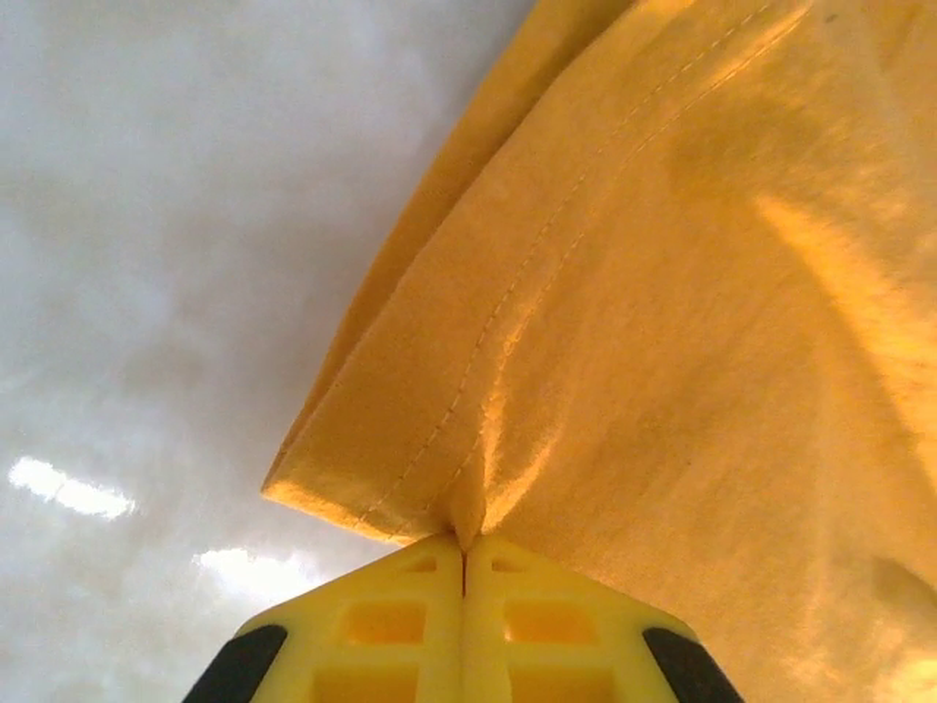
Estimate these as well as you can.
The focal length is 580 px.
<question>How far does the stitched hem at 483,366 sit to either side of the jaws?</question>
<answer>Right 0.4 cm.</answer>
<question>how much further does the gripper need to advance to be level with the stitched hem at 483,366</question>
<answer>Approx. 3.0 cm.</answer>
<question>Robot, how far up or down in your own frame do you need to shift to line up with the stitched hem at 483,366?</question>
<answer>Up 2.1 cm.</answer>
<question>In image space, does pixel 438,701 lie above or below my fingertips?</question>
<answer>Below.</answer>
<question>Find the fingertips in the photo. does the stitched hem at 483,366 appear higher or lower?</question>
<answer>Higher.</answer>
